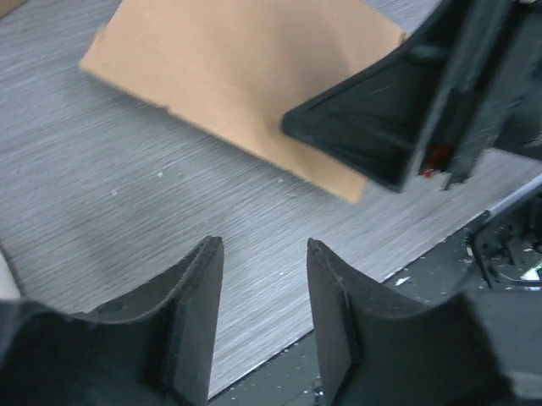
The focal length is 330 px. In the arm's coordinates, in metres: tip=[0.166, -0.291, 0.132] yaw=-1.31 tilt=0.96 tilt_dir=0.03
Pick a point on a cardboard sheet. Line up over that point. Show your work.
Cardboard sheet: pixel (229, 63)
Where the gripper would land: (218, 234)
Offset right in the image ≈ -0.003 m
Offset up in the image ≈ 0.112 m
Image right, in the arm's axes = (cos(yaw), sin(yaw)) = (cos(-1.31), sin(-1.31)) = (0.258, -0.966)
Image up, in the arm's axes = (-sin(yaw), cos(yaw)) = (0.966, 0.258)
Move = offset right × image right + offset up × image up = -0.003 × (0.258, -0.966) + 0.112 × (0.966, 0.258) = (0.107, 0.032) m
Target = tip + move = (0.166, -0.291) + (0.107, 0.032) = (0.273, -0.259) m
Distance to move = √(0.107² + 0.032²) = 0.112 m
Lined up already (within 0.02 m)? 0.112 ≥ 0.02, so no
